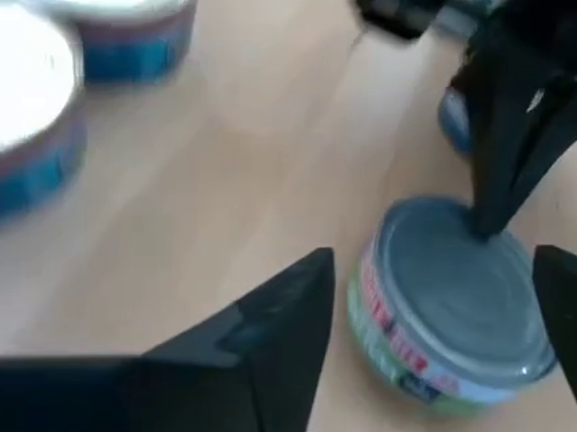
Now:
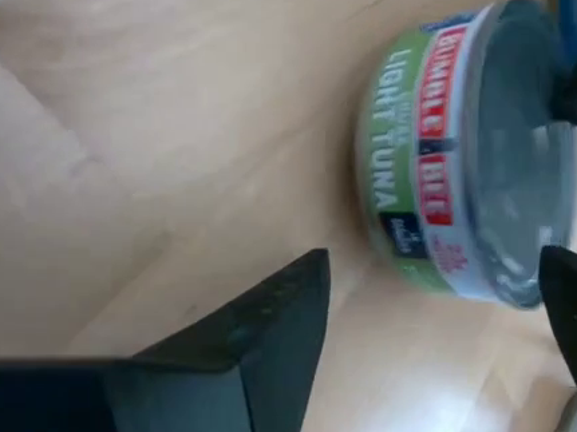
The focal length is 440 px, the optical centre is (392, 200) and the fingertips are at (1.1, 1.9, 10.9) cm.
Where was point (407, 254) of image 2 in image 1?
[431, 397]
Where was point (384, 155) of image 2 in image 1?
[373, 348]
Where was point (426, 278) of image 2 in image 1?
[455, 406]
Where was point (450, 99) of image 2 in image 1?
[377, 291]
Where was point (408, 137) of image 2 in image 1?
[376, 330]
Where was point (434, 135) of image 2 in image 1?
[385, 319]
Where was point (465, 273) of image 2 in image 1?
[466, 388]
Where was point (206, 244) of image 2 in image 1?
out of view
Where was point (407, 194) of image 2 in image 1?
[396, 362]
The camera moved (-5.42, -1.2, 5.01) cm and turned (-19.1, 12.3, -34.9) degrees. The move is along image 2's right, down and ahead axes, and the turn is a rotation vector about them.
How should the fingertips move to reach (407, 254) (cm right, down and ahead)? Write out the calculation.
Same point in image 1: (431, 397)
Lens distortion: small
With the camera's turn undone = (431, 397) rotated by (19.1, -12.3, 34.9) degrees = (270, 210)
Disparity in x = 270 - 407 = -137 px
Pixels from centre = 270 - 392 = -122 px
Depth = (focal length * move right - pixels from centre * move ahead) / disparity = (440 * (-5.42) - (-122) * 5.01) / (-137) = (-2384.8 - (-611.22)) / (-137) = -1773.58 / (-137) = 12.9 cm
Right of the camera = (x - centre x) * depth / focal length = (407 - 392) * 12.9 / 440 = 0.4 cm
Down from the camera = (y - centre y) * depth / focal length = (254 - 200) * 12.9 / 440 = 1.6 cm
Offset = (right, down, depth) - fingertips = (0.4, 1.6, 12.9) - (1.1, 1.9, 10.9) = (-0.7, -0.3, 2.0) cm
Is that point where the fingertips would close? no
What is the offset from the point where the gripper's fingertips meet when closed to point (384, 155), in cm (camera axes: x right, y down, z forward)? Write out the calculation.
Same point in image 1: (373, 348)
Lens distortion: small
With the camera's turn undone = (373, 348) rotated by (19.1, -12.3, 34.9) degrees = (245, 142)
Disparity in x = 245 - 384 = -139 px
Pixels from centre = 245 - 392 = -147 px
Depth = (focal length * move right - pixels from centre * move ahead) / disparity = (440 * (-5.42) - (-147) * 5.01) / (-139) = (-2384.8 - (-736.47)) / (-139) = -1648.33 / (-139) = 11.9 cm
Right of the camera = (x - centre x) * depth / focal length = (384 - 392) * 11.9 / 440 = -0.2 cm
Down from the camera = (y - centre y) * depth / focal length = (155 - 200) * 11.9 / 440 = -1.2 cm
Offset = (right, down, depth) - fingertips = (-0.2, -1.2, 11.9) - (1.1, 1.9, 10.9) = (-1.3, -3.1, 1.0) cm
Is that point where the fingertips would close? no
